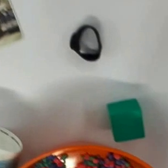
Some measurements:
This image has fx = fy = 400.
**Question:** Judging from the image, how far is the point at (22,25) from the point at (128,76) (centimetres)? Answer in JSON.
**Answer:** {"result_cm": 11.6}

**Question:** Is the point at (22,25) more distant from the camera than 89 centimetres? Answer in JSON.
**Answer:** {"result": false}

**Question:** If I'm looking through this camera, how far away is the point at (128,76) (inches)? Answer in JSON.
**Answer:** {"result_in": 16.0}

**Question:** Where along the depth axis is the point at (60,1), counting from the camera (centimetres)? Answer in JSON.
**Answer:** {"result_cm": 37.7}

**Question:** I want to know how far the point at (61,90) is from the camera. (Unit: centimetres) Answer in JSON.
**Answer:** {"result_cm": 40.8}

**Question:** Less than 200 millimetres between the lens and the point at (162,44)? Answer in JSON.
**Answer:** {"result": false}

